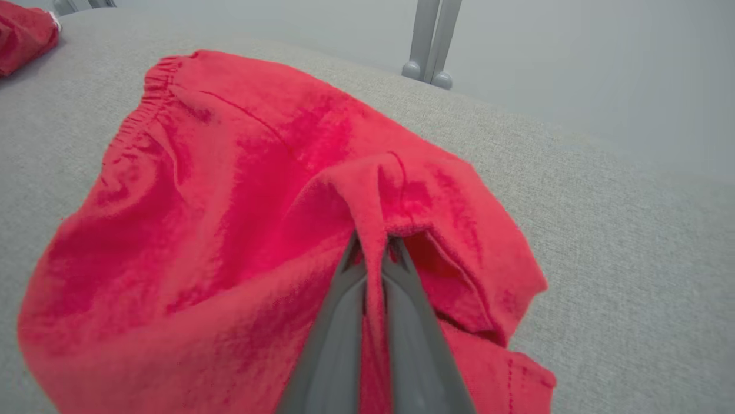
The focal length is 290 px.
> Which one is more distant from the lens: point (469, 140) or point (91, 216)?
point (469, 140)
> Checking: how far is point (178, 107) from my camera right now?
164 mm
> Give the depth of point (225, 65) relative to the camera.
168 mm
